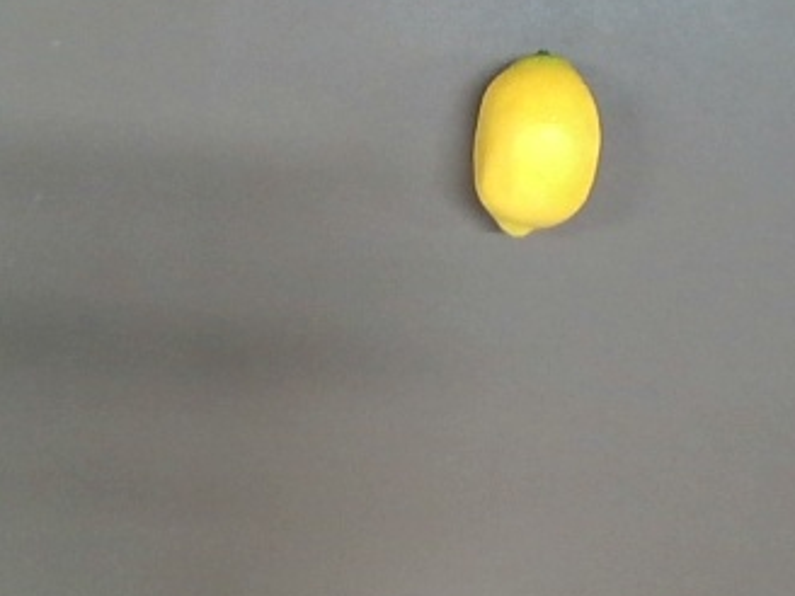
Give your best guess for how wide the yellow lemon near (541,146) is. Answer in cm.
Maybe 6.3 centimetres.

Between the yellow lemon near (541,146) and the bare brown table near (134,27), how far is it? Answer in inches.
Looks like 8.4 inches.

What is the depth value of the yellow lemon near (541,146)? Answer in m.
The yellow lemon near (541,146) sits about 0.448 metres away.

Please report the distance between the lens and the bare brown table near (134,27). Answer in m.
That's 0.471 metres.

